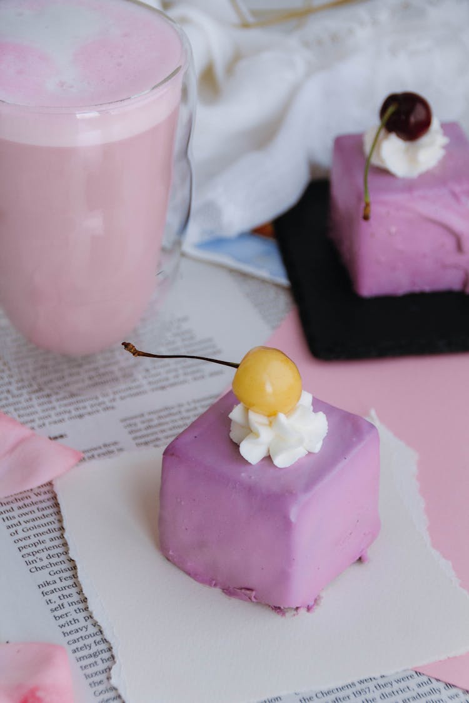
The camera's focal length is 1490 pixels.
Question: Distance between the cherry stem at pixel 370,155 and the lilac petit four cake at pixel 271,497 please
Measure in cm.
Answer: 18.0 centimetres

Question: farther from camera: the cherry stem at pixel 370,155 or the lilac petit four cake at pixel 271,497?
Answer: the cherry stem

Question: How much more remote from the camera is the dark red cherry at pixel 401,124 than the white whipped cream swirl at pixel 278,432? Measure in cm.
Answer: 12.9 centimetres

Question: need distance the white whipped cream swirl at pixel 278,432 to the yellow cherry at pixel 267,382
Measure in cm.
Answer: 1.6 centimetres

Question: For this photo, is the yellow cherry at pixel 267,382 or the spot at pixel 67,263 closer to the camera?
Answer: the yellow cherry at pixel 267,382

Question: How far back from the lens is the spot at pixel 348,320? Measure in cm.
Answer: 58.3 centimetres

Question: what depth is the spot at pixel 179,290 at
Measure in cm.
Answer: 61.2 centimetres

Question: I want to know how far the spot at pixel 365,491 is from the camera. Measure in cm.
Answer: 46.4 centimetres

